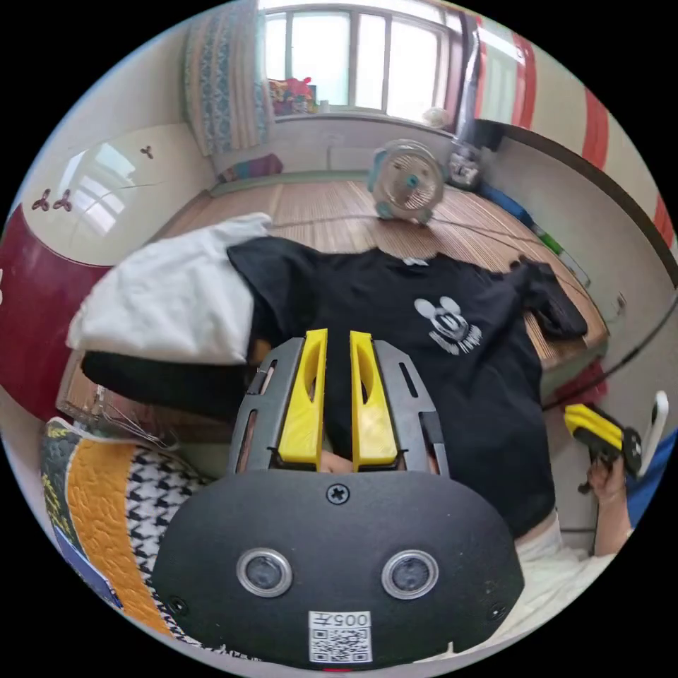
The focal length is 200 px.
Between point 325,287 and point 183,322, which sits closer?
point 183,322

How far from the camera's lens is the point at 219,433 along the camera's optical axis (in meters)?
0.323

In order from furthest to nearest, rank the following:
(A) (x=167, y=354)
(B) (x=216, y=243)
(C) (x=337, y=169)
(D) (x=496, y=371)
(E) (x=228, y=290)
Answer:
1. (C) (x=337, y=169)
2. (D) (x=496, y=371)
3. (B) (x=216, y=243)
4. (E) (x=228, y=290)
5. (A) (x=167, y=354)

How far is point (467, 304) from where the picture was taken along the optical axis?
50.7cm

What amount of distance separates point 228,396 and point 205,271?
0.668 ft

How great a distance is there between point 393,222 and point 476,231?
49.0 cm

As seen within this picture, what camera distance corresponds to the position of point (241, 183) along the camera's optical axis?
1.212 meters

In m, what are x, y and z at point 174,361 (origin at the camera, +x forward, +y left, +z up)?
(0.207, 0.220, -0.026)

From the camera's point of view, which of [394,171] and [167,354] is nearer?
[167,354]

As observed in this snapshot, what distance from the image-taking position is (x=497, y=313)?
1.573 ft

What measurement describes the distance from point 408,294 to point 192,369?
510 millimetres

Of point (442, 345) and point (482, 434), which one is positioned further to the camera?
point (442, 345)

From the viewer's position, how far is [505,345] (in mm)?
433

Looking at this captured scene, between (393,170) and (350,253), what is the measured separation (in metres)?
0.472

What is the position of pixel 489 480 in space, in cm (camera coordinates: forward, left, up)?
(22.0, -24.2, -22.5)

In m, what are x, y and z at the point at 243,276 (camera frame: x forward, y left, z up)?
(0.293, 0.160, 0.108)

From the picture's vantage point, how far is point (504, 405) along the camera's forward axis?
33.3cm

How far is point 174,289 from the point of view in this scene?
0.759ft

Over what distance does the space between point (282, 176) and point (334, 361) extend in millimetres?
1743

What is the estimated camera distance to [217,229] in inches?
13.54

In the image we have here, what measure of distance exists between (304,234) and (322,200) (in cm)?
40.7

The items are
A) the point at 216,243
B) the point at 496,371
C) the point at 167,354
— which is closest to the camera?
the point at 167,354

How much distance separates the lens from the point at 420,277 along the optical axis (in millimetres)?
552
